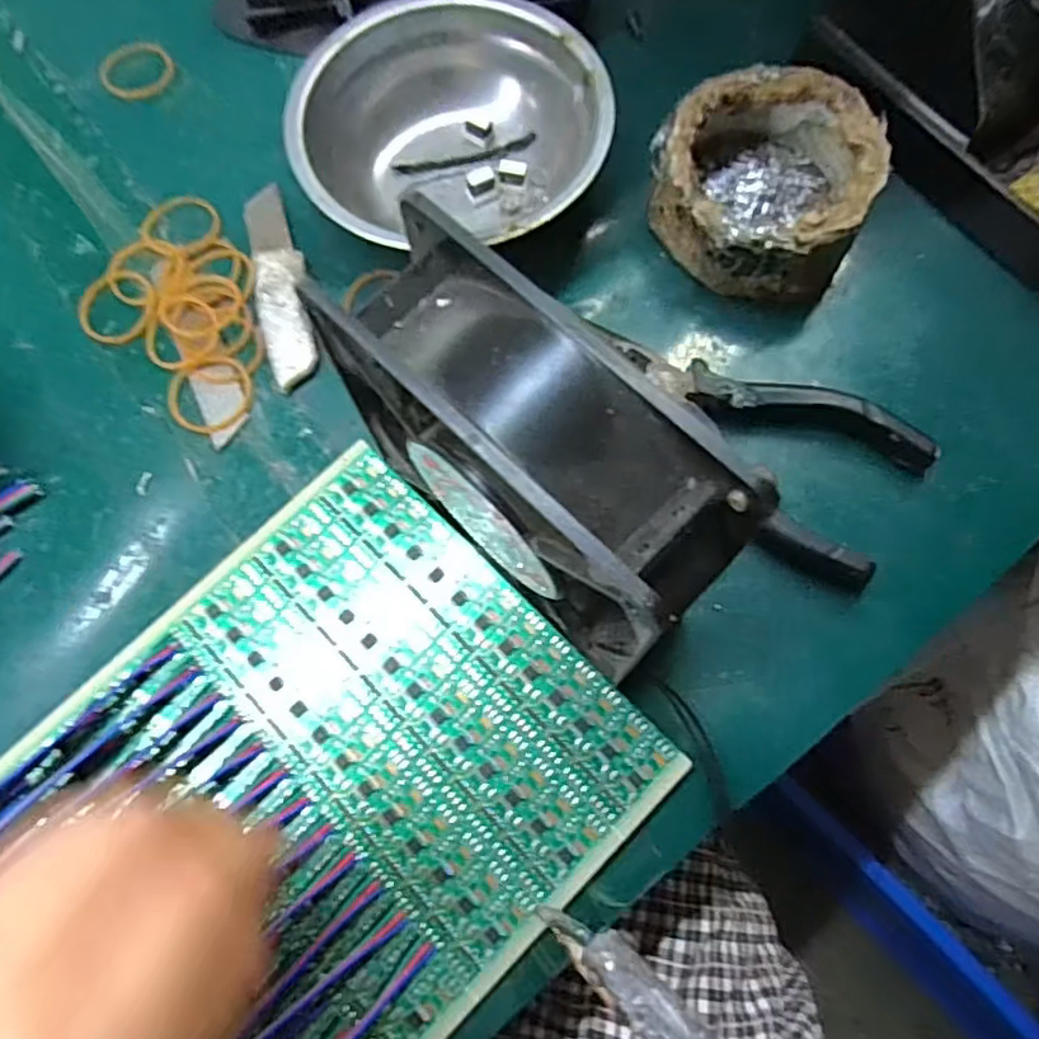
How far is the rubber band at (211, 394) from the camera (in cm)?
29.8
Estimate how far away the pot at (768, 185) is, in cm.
29.9
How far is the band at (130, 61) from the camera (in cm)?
35.5
